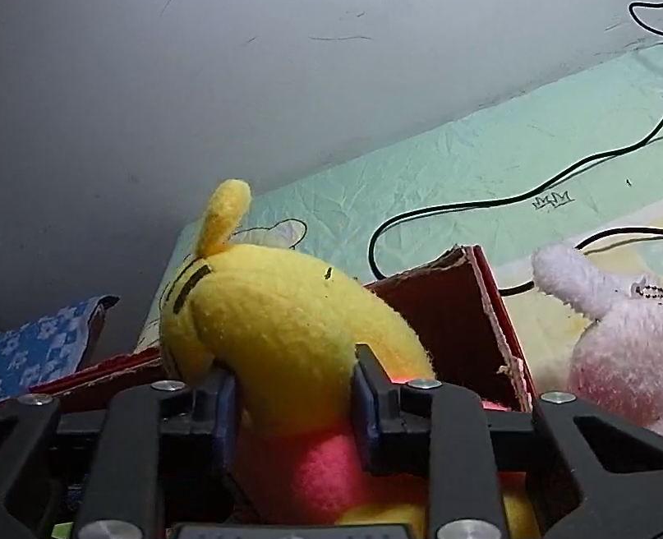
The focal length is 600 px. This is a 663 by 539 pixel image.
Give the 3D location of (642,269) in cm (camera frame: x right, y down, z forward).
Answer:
(20.2, 0.4, 36.3)

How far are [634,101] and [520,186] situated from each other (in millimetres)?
154

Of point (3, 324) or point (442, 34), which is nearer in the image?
point (442, 34)

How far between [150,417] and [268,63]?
565 millimetres

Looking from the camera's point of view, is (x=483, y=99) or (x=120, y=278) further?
(x=120, y=278)

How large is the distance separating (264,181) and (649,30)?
0.46 metres

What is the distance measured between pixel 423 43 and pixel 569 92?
15.8cm

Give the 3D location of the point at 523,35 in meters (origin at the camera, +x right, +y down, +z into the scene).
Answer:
(0.202, -0.237, 0.581)

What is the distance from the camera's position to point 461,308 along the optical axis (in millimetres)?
258

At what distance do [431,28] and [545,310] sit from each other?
33.9 centimetres

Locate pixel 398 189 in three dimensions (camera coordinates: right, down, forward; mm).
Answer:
(64, -75, 572)

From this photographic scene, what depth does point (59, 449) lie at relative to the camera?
8.5cm

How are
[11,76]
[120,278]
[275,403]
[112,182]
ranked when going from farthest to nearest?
[120,278]
[112,182]
[11,76]
[275,403]

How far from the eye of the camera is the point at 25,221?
71.1 cm

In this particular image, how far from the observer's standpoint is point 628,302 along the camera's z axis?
25.8 cm

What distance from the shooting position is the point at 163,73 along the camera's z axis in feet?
1.99

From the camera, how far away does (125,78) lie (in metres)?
0.61

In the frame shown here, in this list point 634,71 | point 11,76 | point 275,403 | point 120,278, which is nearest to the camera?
point 275,403

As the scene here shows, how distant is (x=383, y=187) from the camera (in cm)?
58.4

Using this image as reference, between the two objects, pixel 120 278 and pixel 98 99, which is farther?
pixel 120 278

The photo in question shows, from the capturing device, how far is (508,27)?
0.58 metres

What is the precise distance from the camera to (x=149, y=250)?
2.410 ft
